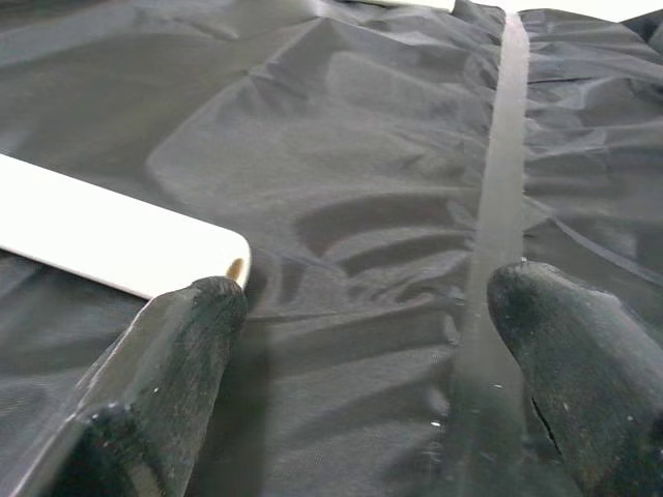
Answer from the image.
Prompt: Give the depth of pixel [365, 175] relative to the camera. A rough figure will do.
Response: I'd say 17cm.

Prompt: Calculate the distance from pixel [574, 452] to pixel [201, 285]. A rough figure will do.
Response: It's about 7cm.

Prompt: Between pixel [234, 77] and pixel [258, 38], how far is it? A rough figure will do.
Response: About 8cm.

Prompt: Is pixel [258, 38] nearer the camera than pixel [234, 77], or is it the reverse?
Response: Pixel [234, 77], it seems.

